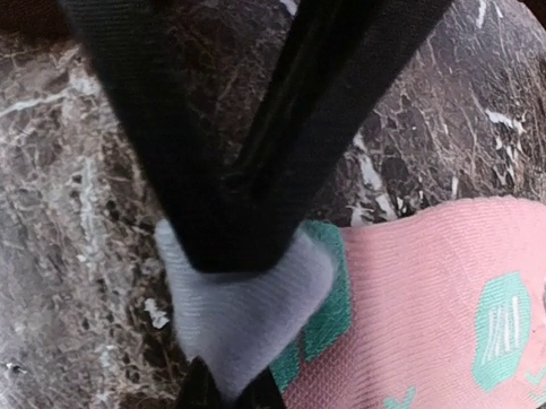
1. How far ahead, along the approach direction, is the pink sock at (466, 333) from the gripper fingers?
3.3 centimeters
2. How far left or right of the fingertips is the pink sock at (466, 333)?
right by 8.9 centimeters
